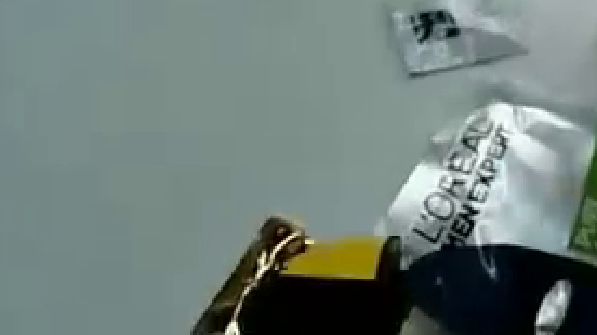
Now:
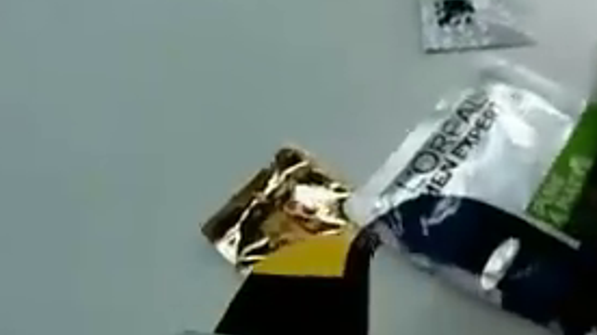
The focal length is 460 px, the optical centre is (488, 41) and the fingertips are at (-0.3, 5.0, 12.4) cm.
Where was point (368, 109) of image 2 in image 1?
[359, 154]
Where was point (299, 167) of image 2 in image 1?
[290, 240]
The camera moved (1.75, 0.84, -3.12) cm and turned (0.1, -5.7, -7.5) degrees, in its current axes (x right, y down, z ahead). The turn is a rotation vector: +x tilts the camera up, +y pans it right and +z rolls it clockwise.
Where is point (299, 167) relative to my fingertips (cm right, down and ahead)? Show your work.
Match in image 1: (290, 240)
Lens distortion: too large to triangulate
Depth by eye ≈ 19.2 cm
Right of the camera ≈ -8.6 cm
Down from the camera ≈ 5.8 cm
From the fingertips = (right, down, depth) − fingertips = (-8.6, 5.8, 19.2) − (-0.3, 5.0, 12.4) = (-8.3, 0.8, 6.8) cm
Would the fingertips close on that exact spot? no
